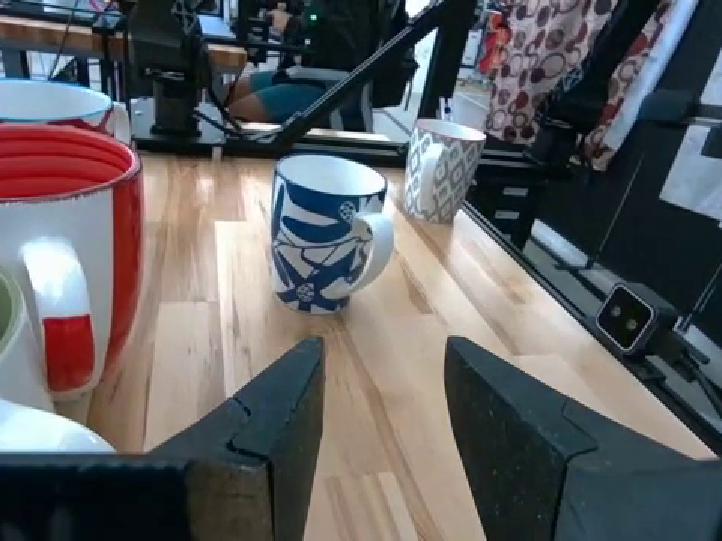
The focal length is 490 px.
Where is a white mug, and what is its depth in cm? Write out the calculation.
Location: (445, 145)
Opposite edges: (426, 219), (452, 123)
Size in the image = √((452 − 426)² + (219 − 123)²) = 99 px
Actual size ≈ 11.5 cm
Depth = focal length × actual size ÷ size in the image = 490 × 11.5 ÷ 99 = 56.9 cm
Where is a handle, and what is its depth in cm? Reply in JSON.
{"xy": [54, 271], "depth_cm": 15.6}
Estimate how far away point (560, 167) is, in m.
0.804
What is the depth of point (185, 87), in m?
0.615
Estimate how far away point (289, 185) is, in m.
0.331
